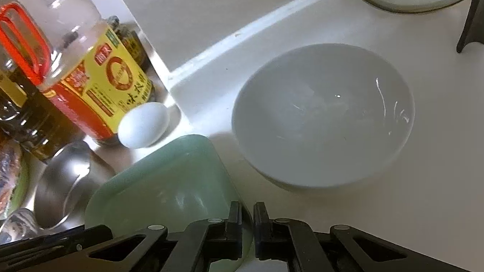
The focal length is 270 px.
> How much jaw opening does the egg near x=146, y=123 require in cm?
4.4 centimeters
